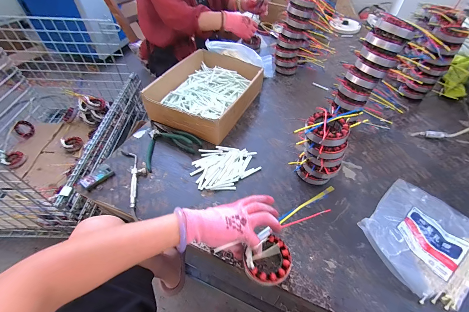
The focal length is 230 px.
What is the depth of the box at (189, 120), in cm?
70.9
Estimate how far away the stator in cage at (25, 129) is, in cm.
122.1
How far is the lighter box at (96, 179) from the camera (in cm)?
53.5
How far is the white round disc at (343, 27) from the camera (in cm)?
118.0
